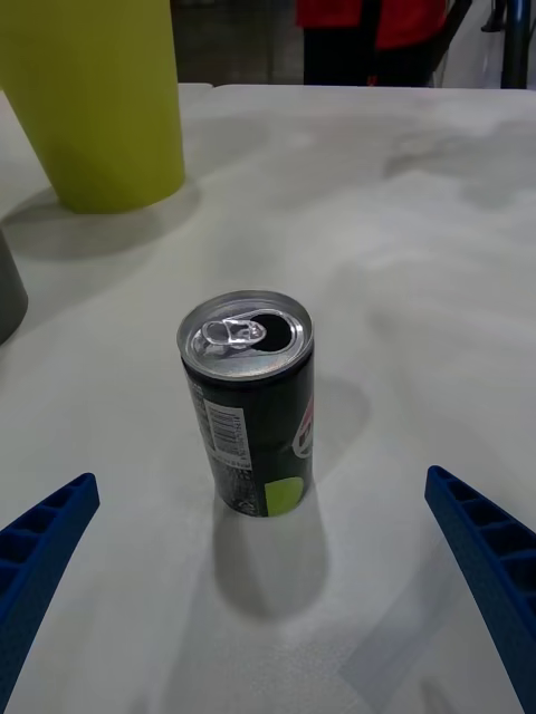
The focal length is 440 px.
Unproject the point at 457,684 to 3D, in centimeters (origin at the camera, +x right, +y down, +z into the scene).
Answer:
(7.4, 12.6, 16.8)

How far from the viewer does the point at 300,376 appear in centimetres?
16.3

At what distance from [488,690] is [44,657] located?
0.590 feet

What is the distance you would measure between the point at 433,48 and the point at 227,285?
1303mm

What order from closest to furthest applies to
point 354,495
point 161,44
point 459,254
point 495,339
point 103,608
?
point 103,608, point 354,495, point 495,339, point 459,254, point 161,44

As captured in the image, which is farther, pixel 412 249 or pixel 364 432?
pixel 412 249

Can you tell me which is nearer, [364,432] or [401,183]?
[364,432]

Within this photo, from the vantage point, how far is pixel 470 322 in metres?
0.32

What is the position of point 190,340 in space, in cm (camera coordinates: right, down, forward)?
(-2.9, -0.7, 16.7)

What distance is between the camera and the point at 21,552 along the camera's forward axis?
0.12 meters

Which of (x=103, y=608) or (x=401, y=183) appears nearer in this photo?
(x=103, y=608)

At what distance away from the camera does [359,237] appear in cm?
41.6

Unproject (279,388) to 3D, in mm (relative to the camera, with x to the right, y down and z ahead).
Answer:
(5, 11, 158)

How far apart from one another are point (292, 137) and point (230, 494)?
57.6 centimetres

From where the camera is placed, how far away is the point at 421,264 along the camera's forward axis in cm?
37.6

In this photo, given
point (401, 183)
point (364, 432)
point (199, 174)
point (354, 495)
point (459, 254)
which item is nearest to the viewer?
point (354, 495)

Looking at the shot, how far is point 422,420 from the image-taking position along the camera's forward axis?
0.26m

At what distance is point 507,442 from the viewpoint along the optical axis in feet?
0.80

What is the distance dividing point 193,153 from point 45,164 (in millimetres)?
210

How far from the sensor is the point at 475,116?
650 mm

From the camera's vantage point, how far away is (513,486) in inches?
8.84

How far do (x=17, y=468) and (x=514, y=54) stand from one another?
4.499 ft

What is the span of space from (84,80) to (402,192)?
1.093ft
